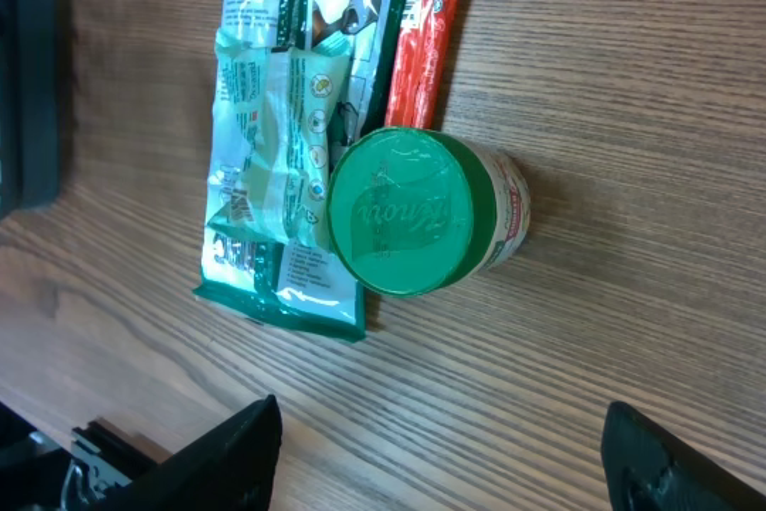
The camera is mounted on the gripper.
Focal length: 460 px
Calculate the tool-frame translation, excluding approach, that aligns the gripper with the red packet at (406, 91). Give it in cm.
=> left: 2.0; up: 4.8
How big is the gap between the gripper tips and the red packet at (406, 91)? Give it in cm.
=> 19.9
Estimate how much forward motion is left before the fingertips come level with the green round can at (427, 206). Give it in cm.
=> 9.1
